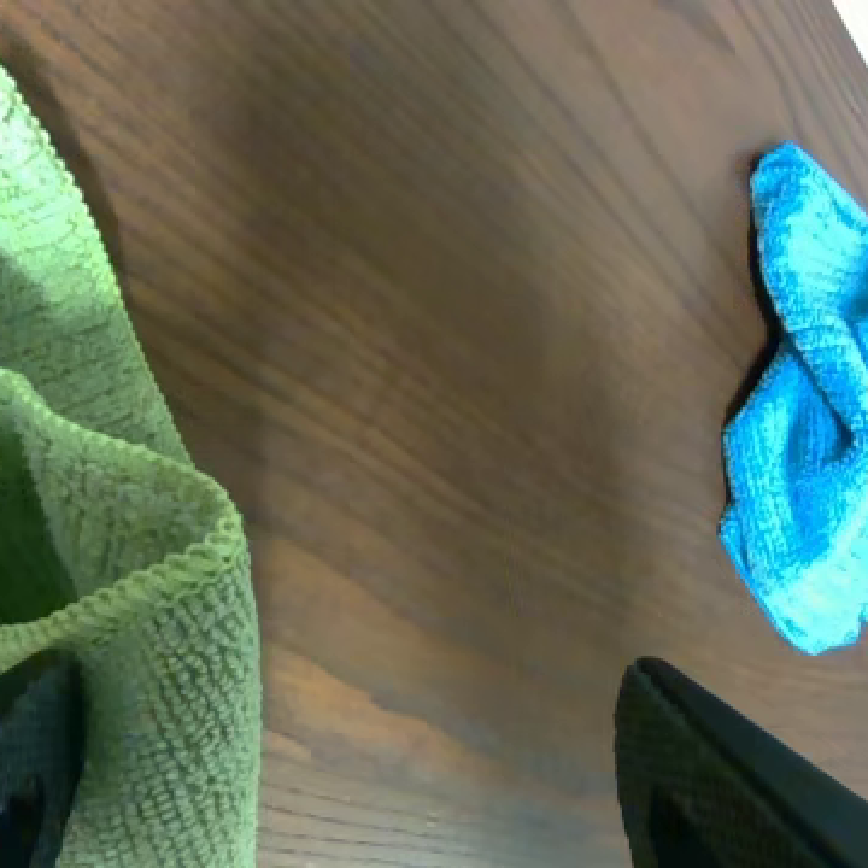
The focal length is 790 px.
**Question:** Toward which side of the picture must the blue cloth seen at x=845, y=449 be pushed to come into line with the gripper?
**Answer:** left

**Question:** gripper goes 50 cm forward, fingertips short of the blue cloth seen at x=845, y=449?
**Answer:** no

